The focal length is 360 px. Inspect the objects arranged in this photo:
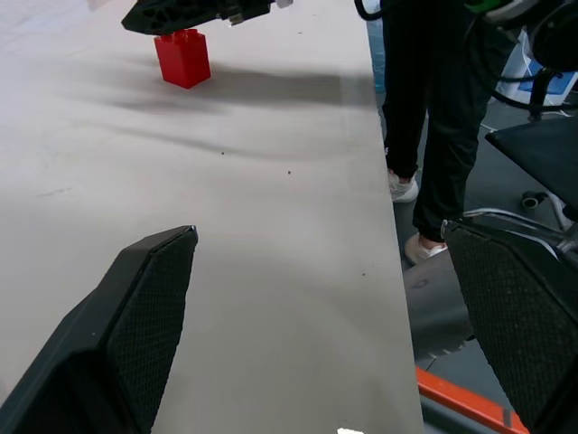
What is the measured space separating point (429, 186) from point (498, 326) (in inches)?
37.07

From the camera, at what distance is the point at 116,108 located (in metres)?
0.273

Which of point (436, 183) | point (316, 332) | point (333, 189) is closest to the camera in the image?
point (316, 332)

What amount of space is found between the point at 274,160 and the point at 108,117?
0.441 feet

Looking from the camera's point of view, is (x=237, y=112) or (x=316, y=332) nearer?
(x=316, y=332)

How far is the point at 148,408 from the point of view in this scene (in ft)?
0.225

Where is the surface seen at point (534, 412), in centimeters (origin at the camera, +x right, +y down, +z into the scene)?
(4.5, 3.6, 6.4)

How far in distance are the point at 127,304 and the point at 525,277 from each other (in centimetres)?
7.5

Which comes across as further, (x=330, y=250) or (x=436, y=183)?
(x=436, y=183)

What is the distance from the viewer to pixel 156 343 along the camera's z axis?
72 millimetres

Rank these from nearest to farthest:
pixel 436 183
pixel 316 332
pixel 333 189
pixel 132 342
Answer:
pixel 132 342 → pixel 316 332 → pixel 333 189 → pixel 436 183

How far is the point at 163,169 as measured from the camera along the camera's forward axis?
8.82 inches

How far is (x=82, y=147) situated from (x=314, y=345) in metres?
0.204

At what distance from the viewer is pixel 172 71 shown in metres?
0.290

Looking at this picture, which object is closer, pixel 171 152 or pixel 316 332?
pixel 316 332

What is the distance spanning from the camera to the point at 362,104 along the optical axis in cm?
28.9

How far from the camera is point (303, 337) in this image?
14.8 centimetres

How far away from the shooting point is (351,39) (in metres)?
0.392

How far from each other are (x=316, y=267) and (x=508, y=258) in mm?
108

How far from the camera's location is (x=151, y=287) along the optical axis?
7.1cm

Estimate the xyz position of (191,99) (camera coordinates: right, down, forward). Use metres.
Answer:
(-0.078, -0.095, 0.284)

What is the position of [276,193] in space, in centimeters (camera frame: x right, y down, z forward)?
(-0.7, -1.4, 21.2)

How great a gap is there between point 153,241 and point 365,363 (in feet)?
0.326
